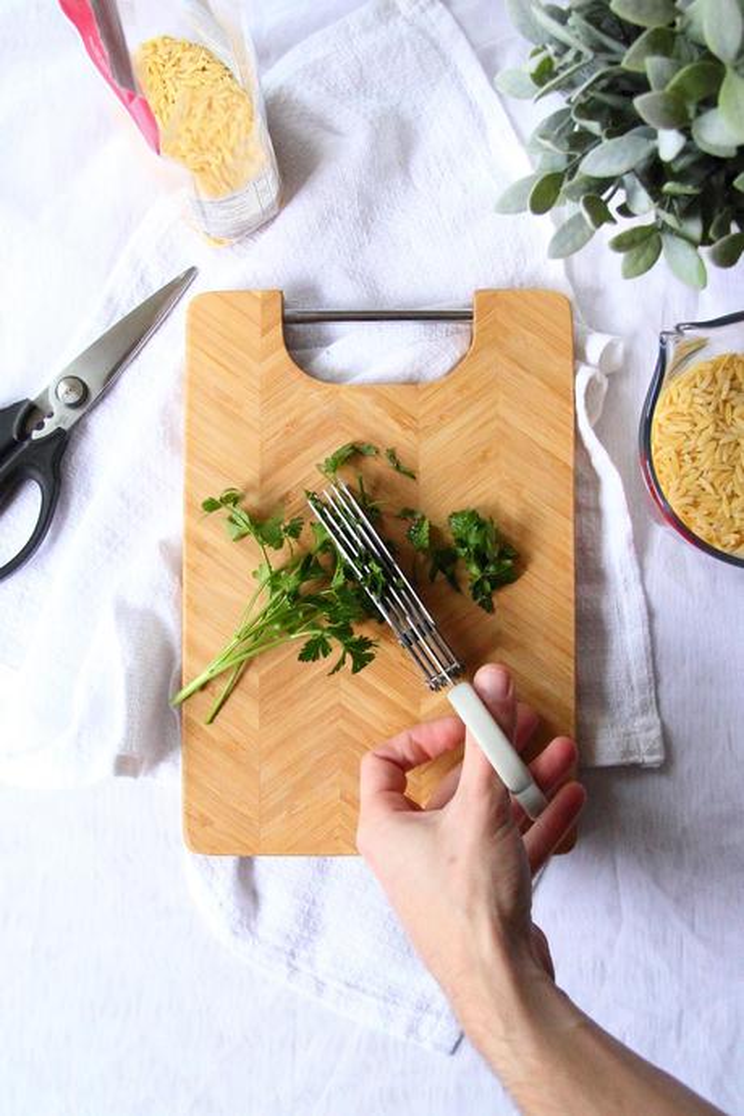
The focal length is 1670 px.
Give an estimate of the overall length of the white-handled herb tool. In cm, please. Leave out the unit.

20.0

Planning a pinch grasp: is the bamboo cutting board narrower than the 9.9 cm finger gap? Yes or no?

no

Confirm or deny: the scissor blade located at (109,356) is wider than 5 cm. Yes or no?

no

Give the 3D distance separating the bamboo cutting board located at (455,466) and the fresh parsley sprig located at (288,602). In cm, please. Leave out the unit.

11.9

Can you estimate how long the scissor blade located at (109,356) is, in cm? Leave out the unit.

12.9

What's the span of the bamboo cutting board along its longest direction, in cm? Leave out the unit.

32.6

